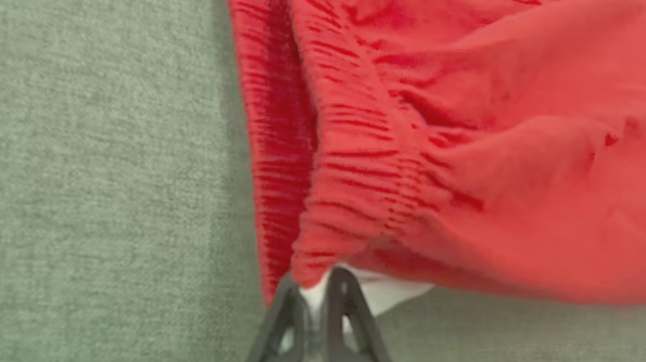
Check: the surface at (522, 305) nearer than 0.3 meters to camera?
yes
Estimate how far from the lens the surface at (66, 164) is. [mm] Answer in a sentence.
The depth of the surface at (66, 164) is 110 millimeters.
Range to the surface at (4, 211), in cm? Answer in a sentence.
The distance from the camera to the surface at (4, 211) is 10.0 centimeters.
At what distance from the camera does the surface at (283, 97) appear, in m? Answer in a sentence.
The surface at (283, 97) appears at a camera distance of 0.146 meters.
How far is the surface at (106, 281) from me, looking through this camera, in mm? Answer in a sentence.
The camera sees the surface at (106, 281) at a depth of 104 millimeters.
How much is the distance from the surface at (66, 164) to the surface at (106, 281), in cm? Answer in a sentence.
The Euclidean distance from the surface at (66, 164) to the surface at (106, 281) measures 2.6 centimeters.
